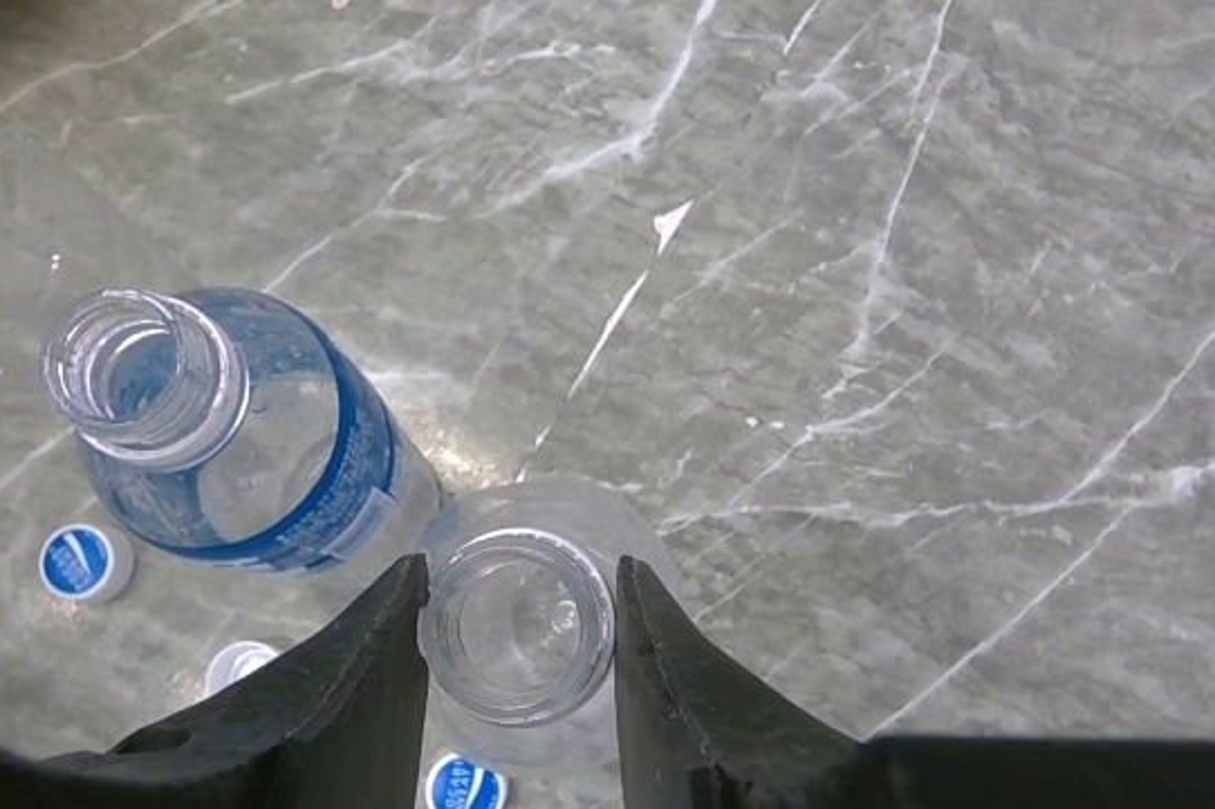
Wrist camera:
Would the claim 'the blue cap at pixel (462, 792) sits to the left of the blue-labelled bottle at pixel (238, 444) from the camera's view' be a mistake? yes
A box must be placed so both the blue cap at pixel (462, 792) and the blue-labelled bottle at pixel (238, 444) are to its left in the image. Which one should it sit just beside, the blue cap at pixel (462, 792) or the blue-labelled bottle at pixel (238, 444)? the blue cap
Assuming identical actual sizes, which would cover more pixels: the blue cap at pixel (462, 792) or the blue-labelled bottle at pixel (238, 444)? the blue-labelled bottle
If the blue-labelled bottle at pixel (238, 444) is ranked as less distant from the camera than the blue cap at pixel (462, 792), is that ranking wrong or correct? correct
